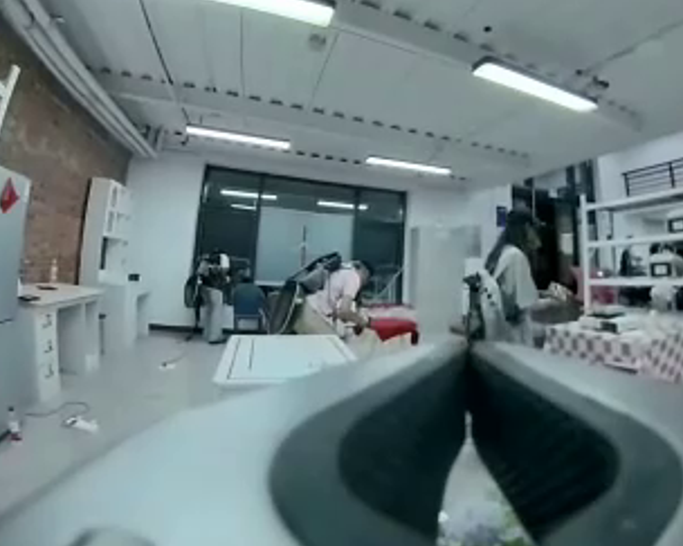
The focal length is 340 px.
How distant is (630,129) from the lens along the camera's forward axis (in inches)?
100.23

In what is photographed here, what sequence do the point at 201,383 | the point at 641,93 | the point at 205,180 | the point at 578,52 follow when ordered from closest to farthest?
1. the point at 578,52
2. the point at 641,93
3. the point at 201,383
4. the point at 205,180

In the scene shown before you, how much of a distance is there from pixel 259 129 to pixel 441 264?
3522mm

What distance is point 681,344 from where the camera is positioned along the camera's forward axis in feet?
4.882

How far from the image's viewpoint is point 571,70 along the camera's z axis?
6.716 feet

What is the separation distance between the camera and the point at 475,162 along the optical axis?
14.414 feet

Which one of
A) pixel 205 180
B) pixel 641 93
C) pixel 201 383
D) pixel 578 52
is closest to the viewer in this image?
pixel 578 52

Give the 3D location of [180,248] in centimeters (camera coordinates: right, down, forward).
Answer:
(-233.8, -27.7, 511.4)

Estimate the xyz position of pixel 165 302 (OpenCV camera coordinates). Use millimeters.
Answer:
(-2535, 489, 5115)

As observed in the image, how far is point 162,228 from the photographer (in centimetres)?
503.7

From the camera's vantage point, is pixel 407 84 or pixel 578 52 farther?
pixel 407 84

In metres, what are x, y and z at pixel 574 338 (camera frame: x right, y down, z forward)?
(1.465, 0.516, 1.927)

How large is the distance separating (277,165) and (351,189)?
120.6 cm

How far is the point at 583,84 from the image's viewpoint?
2.200 metres

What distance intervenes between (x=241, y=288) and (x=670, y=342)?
16.219 ft

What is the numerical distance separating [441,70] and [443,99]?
1.857 feet

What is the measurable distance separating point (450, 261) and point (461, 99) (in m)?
3.194

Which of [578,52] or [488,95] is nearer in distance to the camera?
[578,52]

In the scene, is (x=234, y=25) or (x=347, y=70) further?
(x=347, y=70)

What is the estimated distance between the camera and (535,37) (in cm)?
175.1

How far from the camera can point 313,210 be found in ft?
17.524

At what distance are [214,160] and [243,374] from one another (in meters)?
4.440

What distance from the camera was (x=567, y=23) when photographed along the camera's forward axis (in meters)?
1.508
